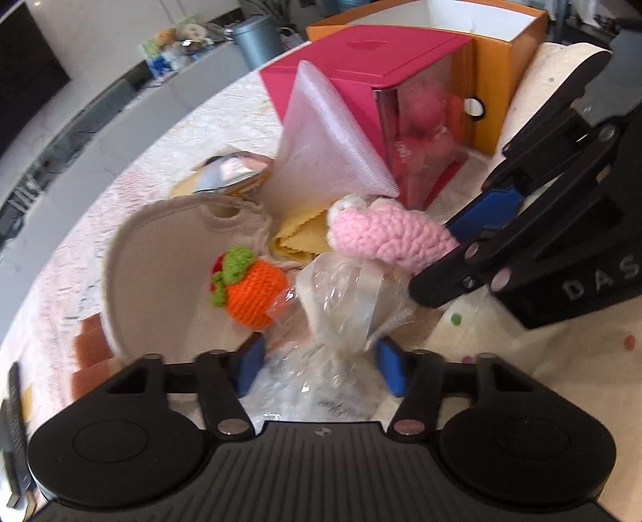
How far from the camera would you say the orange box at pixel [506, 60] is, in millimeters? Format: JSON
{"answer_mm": 144}
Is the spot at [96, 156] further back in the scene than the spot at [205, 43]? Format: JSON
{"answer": false}
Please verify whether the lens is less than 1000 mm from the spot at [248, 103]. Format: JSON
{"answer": true}
